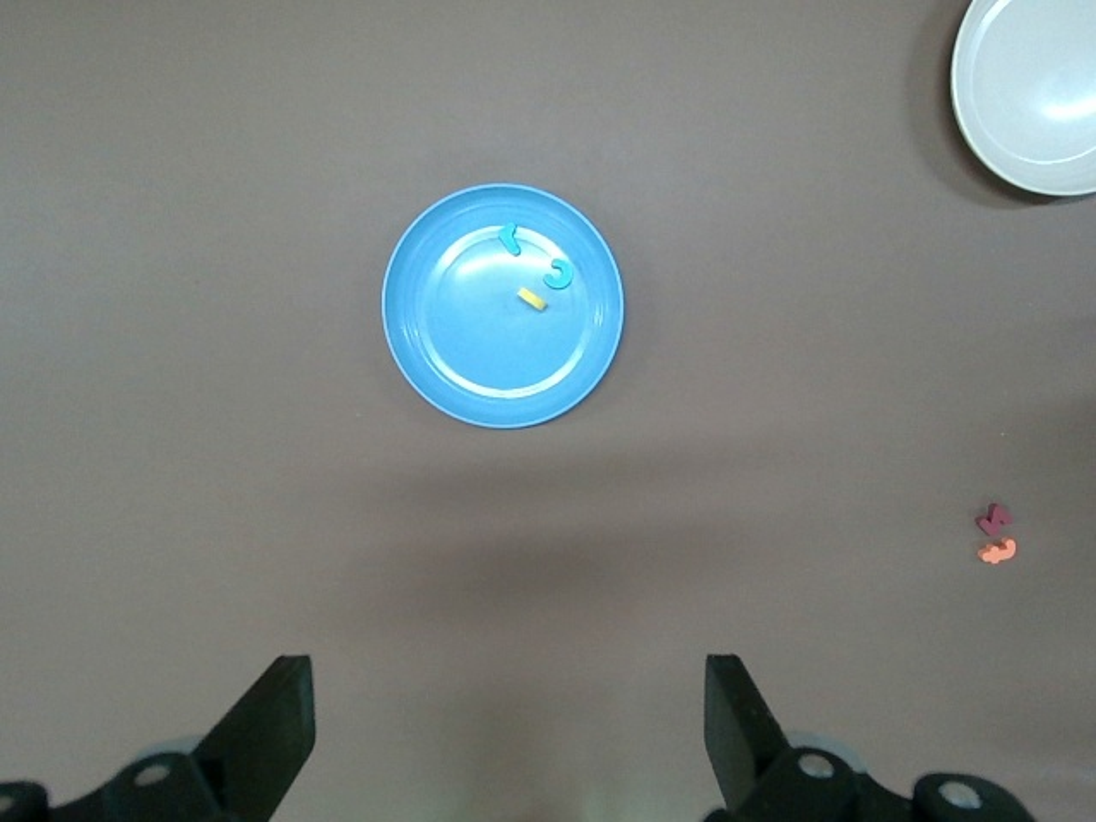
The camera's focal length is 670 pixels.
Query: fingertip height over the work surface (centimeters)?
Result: 42.1 cm
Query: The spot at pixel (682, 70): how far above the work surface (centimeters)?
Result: 0.0 cm
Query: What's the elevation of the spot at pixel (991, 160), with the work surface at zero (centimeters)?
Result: 1.7 cm
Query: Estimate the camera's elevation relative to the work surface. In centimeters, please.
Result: 57.2 cm
